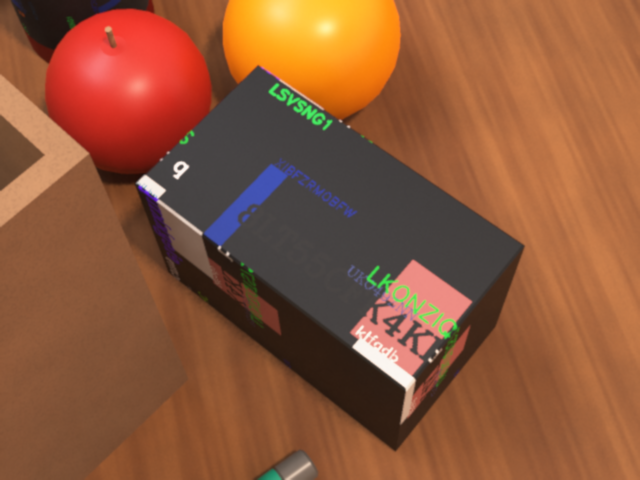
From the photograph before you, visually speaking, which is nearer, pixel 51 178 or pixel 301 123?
pixel 51 178

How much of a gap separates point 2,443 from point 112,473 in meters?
0.08

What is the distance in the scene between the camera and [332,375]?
357 mm

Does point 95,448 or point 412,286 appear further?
point 95,448

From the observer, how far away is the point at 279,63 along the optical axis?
0.39 meters

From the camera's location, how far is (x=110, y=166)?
1.331 ft

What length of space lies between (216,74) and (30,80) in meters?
0.09

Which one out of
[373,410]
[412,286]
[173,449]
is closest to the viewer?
[412,286]

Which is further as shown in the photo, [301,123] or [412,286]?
[301,123]

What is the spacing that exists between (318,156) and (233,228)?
0.04 meters

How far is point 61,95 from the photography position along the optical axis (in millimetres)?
392

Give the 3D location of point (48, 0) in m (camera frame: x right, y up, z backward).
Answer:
(-0.113, 0.100, -0.415)

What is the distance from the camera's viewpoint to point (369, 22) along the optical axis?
39.5 cm

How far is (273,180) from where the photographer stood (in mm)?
346

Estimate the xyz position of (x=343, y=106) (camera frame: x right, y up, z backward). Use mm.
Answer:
(10, 55, -409)

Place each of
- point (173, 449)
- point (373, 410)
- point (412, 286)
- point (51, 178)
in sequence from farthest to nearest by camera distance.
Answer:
1. point (173, 449)
2. point (373, 410)
3. point (412, 286)
4. point (51, 178)

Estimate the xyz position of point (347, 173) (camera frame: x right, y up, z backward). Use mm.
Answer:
(10, 23, -346)

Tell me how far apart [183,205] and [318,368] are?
7.8 centimetres

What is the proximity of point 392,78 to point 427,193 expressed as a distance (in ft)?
0.41

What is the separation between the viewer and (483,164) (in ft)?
1.42

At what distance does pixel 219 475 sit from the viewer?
0.38m

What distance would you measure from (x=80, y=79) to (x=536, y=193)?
19.4 cm

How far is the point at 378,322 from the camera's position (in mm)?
322
